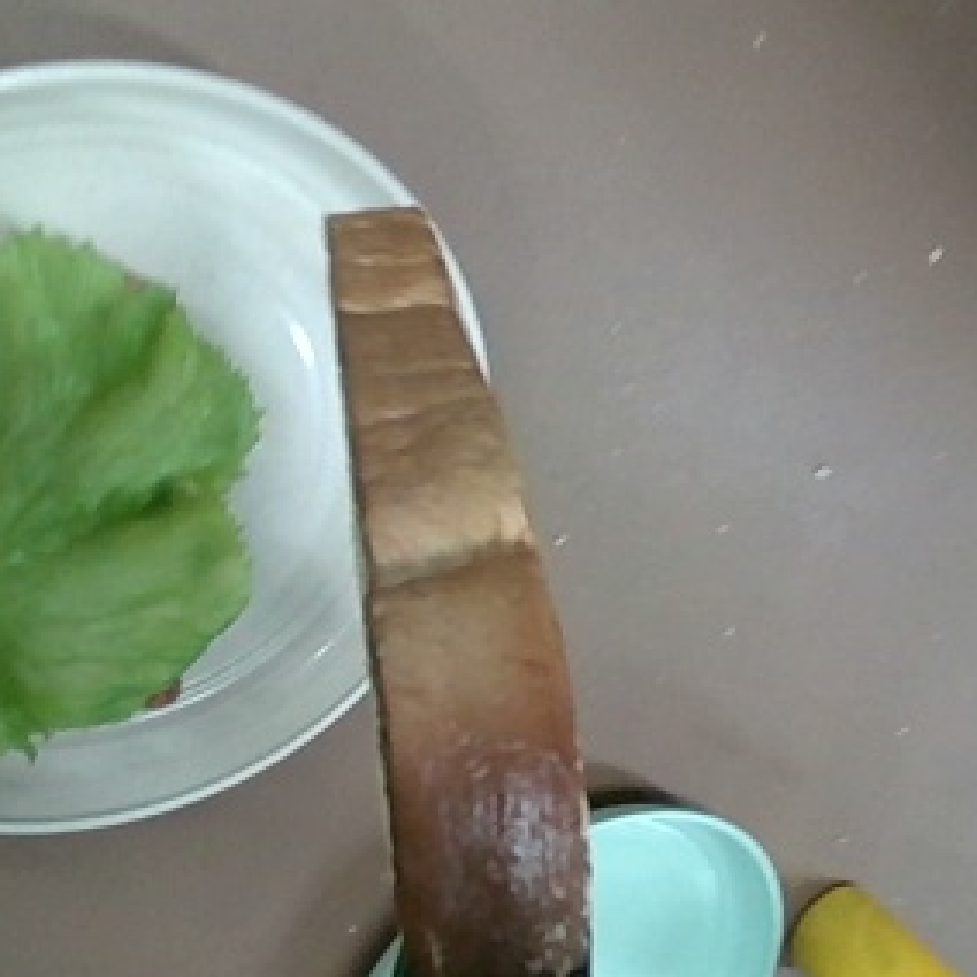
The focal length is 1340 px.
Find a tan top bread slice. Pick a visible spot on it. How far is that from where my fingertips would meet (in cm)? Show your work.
Where the fingertips would meet: at (497, 976), depth ≈ 16.4 cm
Tan top bread slice: at (467, 643), depth ≈ 13.2 cm
Ahead = object depth − fingertip depth = 13.2 − 16.4 = -3.2 cm
Right of the fingertips ≈ -0.1 cm
Down from the fingertips ≈ -4.5 cm
Total distance = √(ahead² + right² + down²) = √((-3.2)² + (-0.1)² + (-4.5)²) = 5.5 cm
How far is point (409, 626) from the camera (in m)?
0.13
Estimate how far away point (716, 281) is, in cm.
43.7
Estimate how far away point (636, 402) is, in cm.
43.8
